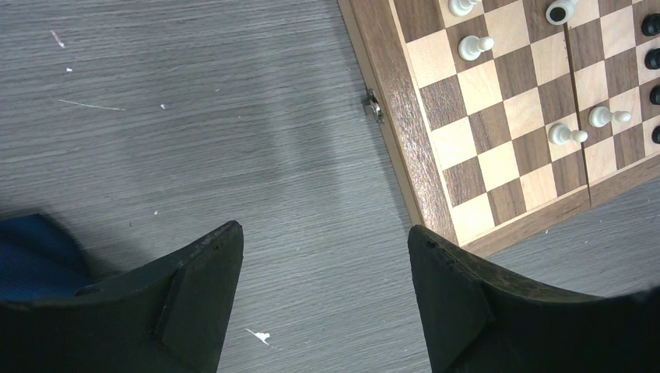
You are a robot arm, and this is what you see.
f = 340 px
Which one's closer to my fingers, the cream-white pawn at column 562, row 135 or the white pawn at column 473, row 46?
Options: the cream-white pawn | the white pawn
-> the white pawn
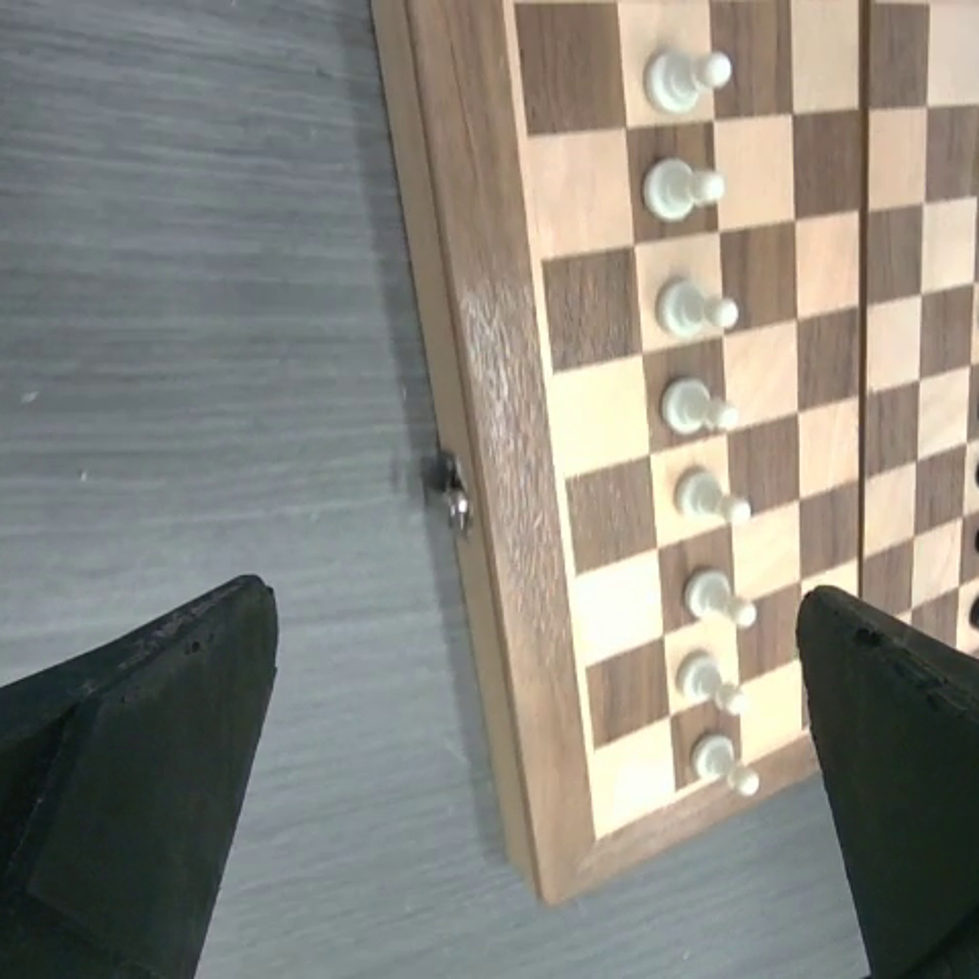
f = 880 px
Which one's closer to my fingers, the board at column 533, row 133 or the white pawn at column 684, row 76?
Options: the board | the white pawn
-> the board
